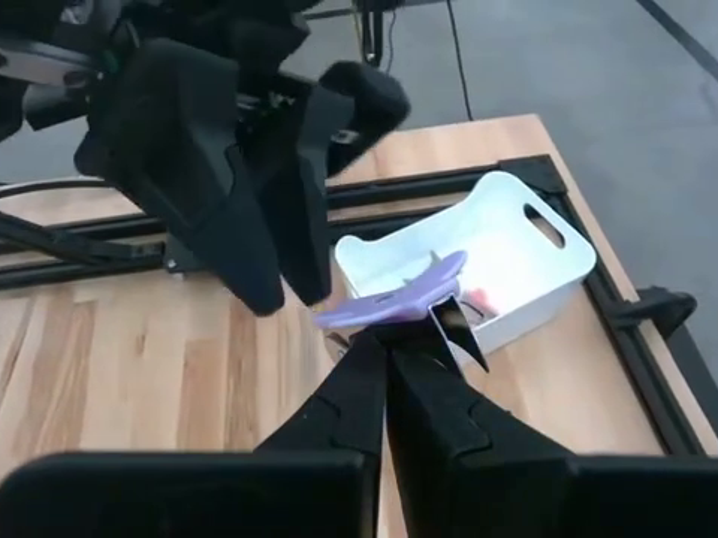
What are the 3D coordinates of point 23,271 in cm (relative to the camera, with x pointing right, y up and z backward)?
(-38.2, -0.3, -53.2)

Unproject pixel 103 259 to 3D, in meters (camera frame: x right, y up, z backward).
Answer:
(-0.280, 0.011, -0.520)

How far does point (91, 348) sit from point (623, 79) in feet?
7.635

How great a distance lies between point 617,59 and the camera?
2210 millimetres

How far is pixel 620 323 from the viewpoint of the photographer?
1.458ft

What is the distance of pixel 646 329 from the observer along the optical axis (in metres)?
0.442

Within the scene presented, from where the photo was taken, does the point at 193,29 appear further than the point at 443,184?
No

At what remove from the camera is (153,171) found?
6.12 inches

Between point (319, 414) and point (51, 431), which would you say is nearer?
point (319, 414)

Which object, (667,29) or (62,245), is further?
(667,29)

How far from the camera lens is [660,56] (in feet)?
7.218

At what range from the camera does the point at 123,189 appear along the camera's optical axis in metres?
0.160

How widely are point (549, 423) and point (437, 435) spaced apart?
1.291 feet

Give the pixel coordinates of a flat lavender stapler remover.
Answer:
[385,308]

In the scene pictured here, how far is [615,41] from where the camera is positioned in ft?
7.554

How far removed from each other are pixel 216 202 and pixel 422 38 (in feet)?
8.440

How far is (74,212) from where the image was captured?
59.1 centimetres

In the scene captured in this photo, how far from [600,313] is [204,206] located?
429 millimetres

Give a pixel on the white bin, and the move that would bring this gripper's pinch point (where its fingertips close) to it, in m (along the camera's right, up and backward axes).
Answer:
(515,256), offset (0.152, 0.032, -0.390)
